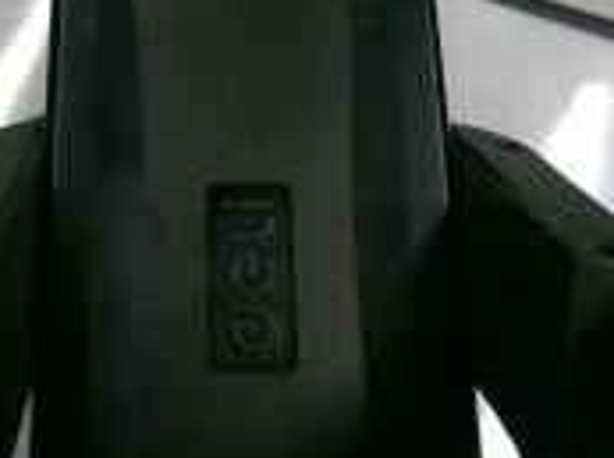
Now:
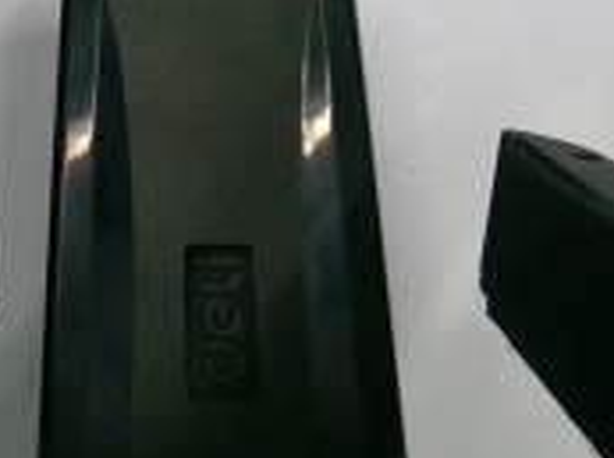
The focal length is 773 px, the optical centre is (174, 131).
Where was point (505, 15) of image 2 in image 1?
out of view
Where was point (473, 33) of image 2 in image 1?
out of view
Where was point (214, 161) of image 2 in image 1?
moved
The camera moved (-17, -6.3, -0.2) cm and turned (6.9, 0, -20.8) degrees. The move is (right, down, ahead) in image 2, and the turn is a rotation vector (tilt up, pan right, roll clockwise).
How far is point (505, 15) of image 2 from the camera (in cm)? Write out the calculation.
Same point in image 1: out of view, so can't triangulate
Estimated depth ≈ 16.6 cm
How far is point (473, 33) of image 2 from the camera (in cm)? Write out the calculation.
Same point in image 1: out of view, so can't triangulate
Estimated depth ≈ 16.4 cm
